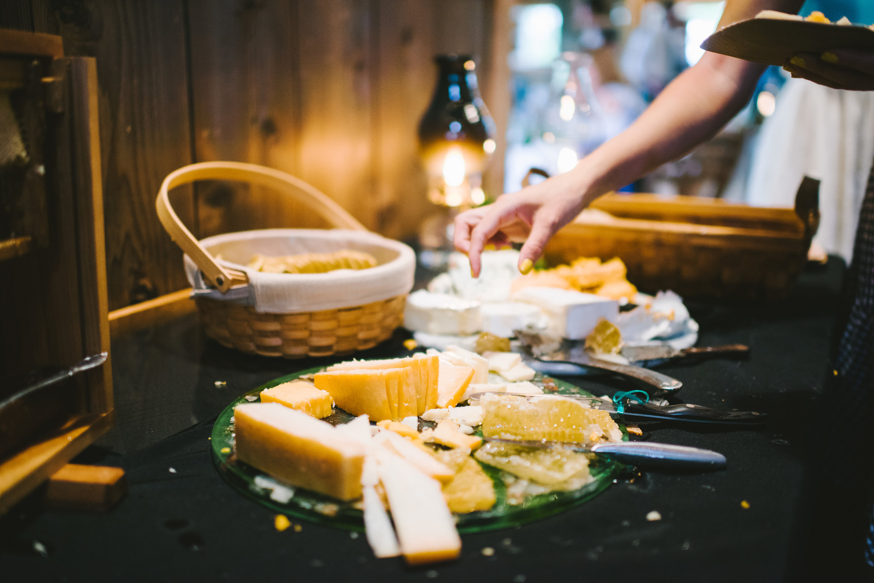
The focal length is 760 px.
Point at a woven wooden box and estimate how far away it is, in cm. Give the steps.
Pixel: (696, 243)
Edges: (552, 240), (809, 245)
Span in the image = √((809 - 552)² + (245 - 240)²) = 257 px
Real span ≈ 36.9 cm
Depth = focal length · real span / span in the image = 760 · 36.9 / 257 = 109.1 cm
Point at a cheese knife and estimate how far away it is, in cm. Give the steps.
Pixel: (652, 410)
Edges: (474, 394), (765, 420)
Span in the image = √((765 - 474)² + (420 - 394)²) = 292 px
Real span ≈ 25.5 cm
Depth = focal length · real span / span in the image = 760 · 25.5 / 292 = 66.4 cm
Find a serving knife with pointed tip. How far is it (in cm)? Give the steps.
Pixel: (639, 453)
Edges: (485, 439), (724, 461)
Span in the image = √((724 - 485)² + (461 - 439)²) = 240 px
Real span ≈ 18.5 cm
Depth = focal length · real span / span in the image = 760 · 18.5 / 240 = 58.6 cm
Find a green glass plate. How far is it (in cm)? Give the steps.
Pixel: (355, 518)
Edges: (215, 462), (603, 490)
Span in the image = √((603 - 215)² + (490 - 462)²) = 389 px
Real span ≈ 27.5 cm
Depth = focal length · real span / span in the image = 760 · 27.5 / 389 = 53.7 cm
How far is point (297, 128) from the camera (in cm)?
122.3
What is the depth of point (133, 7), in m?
0.88
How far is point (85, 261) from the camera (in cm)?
59.4
